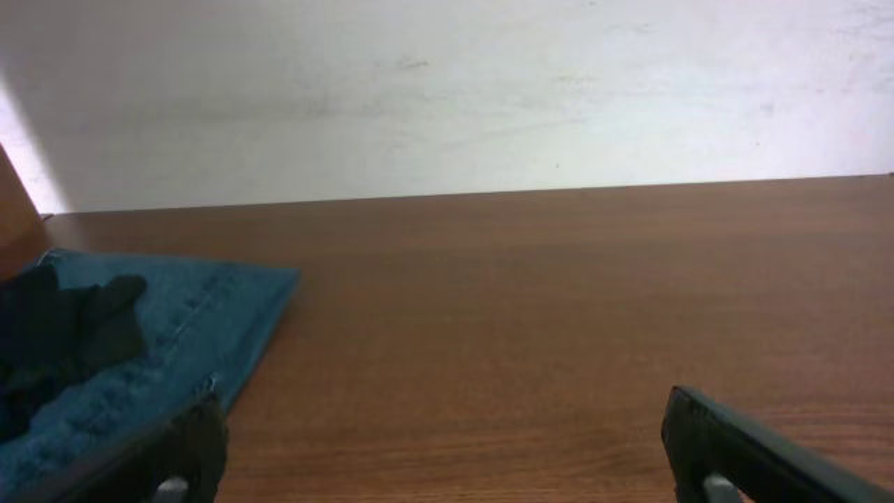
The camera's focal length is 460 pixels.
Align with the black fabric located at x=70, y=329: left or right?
left

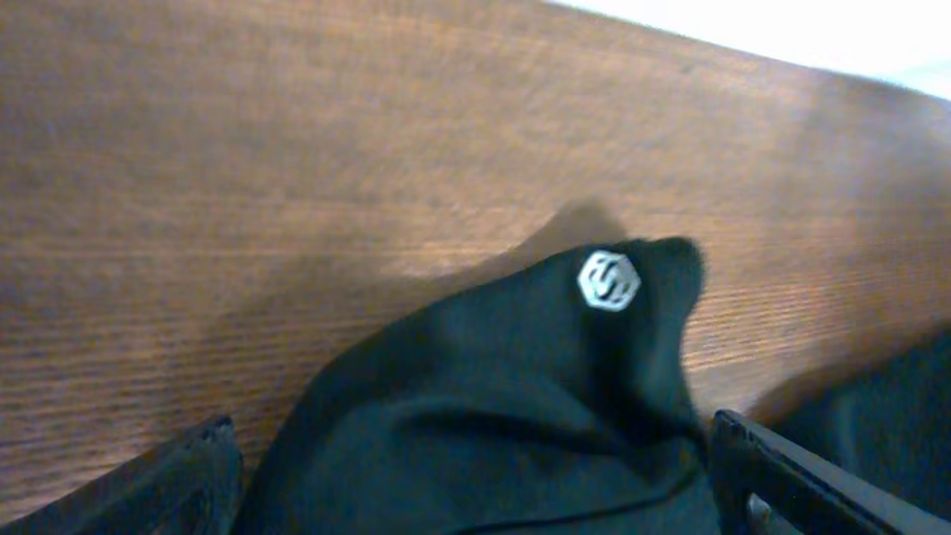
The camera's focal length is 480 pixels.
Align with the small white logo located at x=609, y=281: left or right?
right

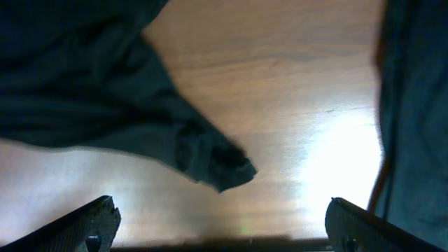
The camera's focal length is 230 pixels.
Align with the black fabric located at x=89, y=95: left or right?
left

